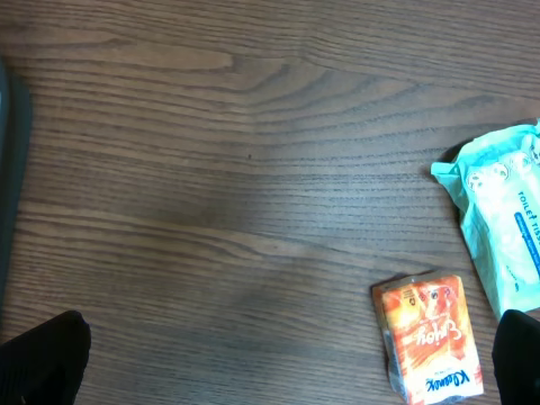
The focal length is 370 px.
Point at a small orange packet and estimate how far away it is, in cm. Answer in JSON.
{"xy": [420, 302], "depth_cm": 22.4}
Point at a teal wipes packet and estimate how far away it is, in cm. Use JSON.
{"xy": [532, 248], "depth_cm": 22.5}
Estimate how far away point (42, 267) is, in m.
0.250
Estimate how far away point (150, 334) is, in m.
0.250
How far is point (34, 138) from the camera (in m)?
0.252
